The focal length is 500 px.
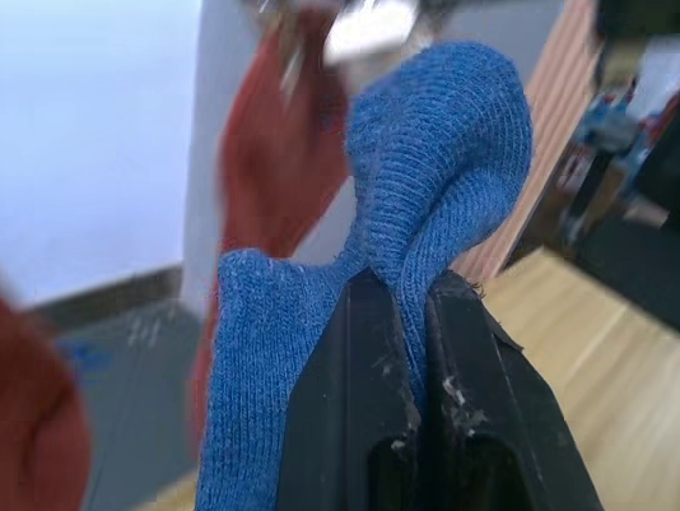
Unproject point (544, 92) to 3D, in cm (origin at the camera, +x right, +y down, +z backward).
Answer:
(14.4, -11.5, -34.1)

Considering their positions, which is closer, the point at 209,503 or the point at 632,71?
the point at 209,503

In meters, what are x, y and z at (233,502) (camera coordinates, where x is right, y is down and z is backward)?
(-0.017, 0.039, -0.081)

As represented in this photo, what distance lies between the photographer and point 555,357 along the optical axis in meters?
0.370

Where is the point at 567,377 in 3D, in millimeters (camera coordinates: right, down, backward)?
(163, 87, -356)

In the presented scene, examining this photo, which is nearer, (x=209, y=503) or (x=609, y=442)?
(x=209, y=503)

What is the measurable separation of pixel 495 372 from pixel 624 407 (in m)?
0.346

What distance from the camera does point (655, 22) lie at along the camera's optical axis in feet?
0.328

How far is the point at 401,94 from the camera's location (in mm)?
88

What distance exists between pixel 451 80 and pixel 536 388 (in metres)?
0.051

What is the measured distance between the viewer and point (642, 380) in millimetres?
375

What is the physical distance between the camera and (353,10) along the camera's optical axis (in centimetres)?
12.7

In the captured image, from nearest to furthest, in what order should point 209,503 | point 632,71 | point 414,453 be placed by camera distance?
point 414,453 < point 209,503 < point 632,71

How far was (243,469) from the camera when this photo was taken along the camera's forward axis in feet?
0.274

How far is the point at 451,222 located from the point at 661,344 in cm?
43.1

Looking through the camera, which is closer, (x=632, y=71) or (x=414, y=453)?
(x=414, y=453)

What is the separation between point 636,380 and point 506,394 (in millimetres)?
381

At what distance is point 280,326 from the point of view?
0.097 meters

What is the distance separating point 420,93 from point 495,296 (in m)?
0.352

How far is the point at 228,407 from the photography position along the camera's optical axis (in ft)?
0.291

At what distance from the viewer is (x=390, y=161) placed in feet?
0.279

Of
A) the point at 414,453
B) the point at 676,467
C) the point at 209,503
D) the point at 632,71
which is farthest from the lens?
the point at 676,467

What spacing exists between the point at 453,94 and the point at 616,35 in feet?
0.171
